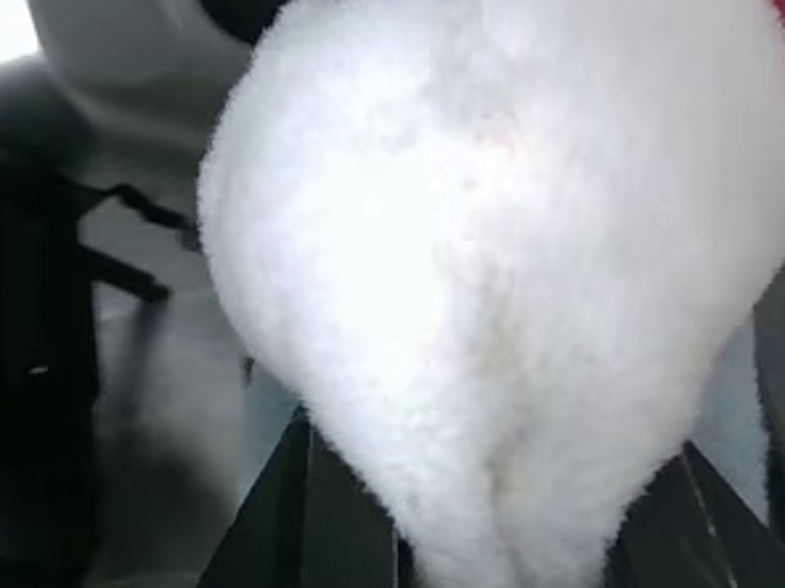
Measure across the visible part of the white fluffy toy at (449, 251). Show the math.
Physical span ≈ 3.8 cm
Edges: (201, 221), (764, 289)
Span in pixels = √((764 - 201)² + (289 - 221)²) = 567 px
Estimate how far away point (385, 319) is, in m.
0.06
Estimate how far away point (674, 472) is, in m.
0.07
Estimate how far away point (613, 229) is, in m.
0.06
